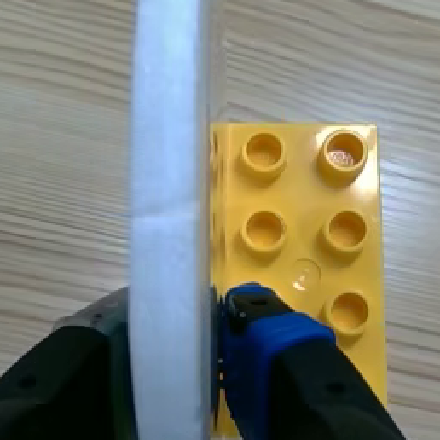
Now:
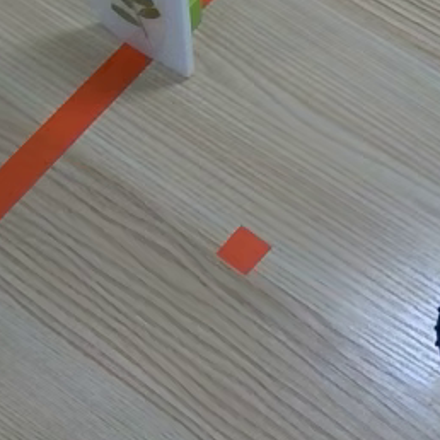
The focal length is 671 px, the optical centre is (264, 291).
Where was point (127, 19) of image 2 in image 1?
out of view
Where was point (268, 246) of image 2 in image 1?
out of view
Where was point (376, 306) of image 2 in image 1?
out of view
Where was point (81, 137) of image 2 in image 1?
out of view
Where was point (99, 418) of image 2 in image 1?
out of view
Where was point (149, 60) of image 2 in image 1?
out of view
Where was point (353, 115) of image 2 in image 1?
out of view
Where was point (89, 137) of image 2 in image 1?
out of view
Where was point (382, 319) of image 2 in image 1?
out of view
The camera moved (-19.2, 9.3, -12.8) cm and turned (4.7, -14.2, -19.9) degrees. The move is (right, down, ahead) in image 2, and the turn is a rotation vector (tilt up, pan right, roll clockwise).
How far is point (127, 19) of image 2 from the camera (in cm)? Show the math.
Match in image 1: out of view, so can't triangulate
Depth by eye ~ 35.0 cm
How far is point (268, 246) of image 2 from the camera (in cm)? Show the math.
Match in image 1: out of view, so can't triangulate
Depth by eye ~ 33.7 cm
